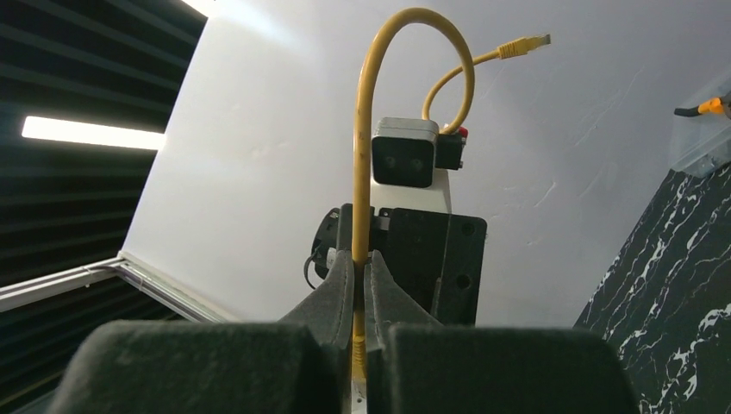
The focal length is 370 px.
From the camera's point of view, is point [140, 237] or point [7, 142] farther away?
Point [7, 142] is deeper.
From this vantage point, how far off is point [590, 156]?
Depth: 25.9 inches.
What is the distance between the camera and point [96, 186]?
Looks like 89.6 inches.
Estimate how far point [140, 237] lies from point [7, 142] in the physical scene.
I'd say 59.7 inches.
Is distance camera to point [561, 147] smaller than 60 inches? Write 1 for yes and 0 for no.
1
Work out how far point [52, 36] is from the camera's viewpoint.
64.8 inches from the camera.
